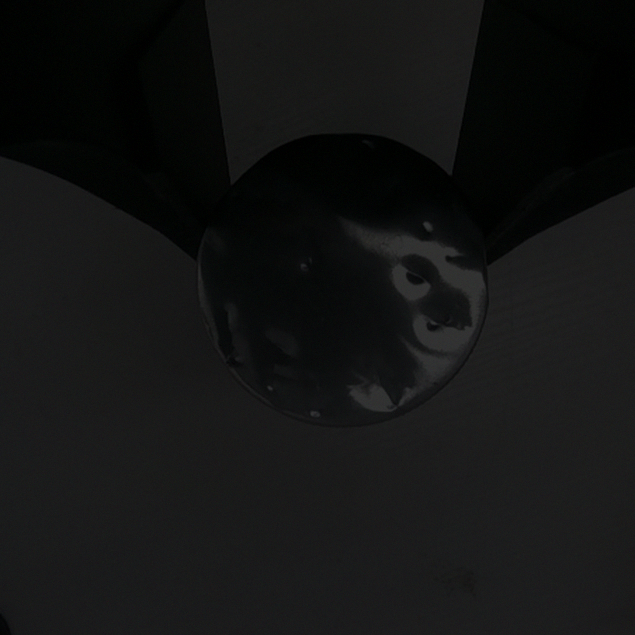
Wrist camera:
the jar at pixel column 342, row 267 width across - 54 mm.
